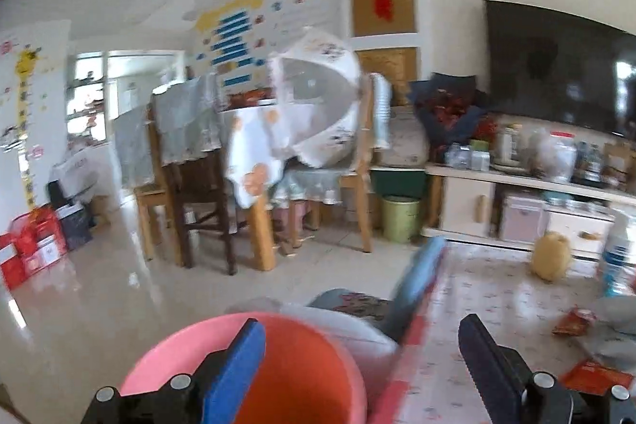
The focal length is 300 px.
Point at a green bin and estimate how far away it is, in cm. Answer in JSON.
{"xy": [399, 210], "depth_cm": 158.5}
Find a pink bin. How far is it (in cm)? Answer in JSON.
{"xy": [303, 407], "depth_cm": 27.2}
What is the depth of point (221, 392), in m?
0.070
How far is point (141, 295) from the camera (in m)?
1.183
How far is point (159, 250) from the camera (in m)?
1.659
